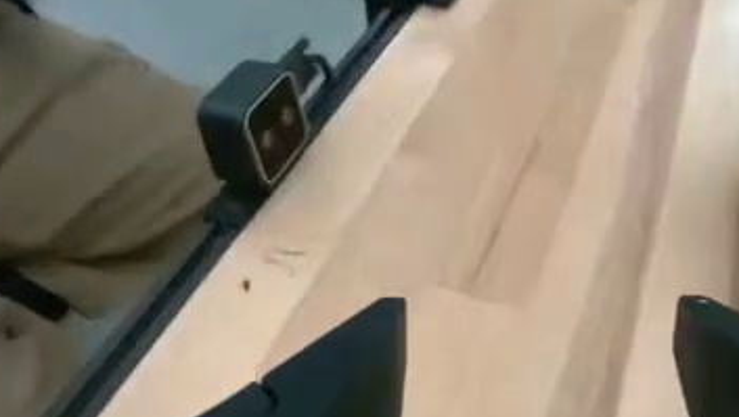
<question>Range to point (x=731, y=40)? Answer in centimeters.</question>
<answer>41.8 cm or so.</answer>
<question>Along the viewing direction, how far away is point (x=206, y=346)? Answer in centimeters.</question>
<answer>Close to 29.2 cm.</answer>
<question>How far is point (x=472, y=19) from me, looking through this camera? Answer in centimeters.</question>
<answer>That's 44.9 cm.</answer>
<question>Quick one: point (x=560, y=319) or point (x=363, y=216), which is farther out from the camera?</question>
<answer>Point (x=363, y=216) lies farther out.</answer>
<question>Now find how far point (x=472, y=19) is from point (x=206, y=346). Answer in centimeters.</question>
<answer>They're about 27.7 cm apart.</answer>
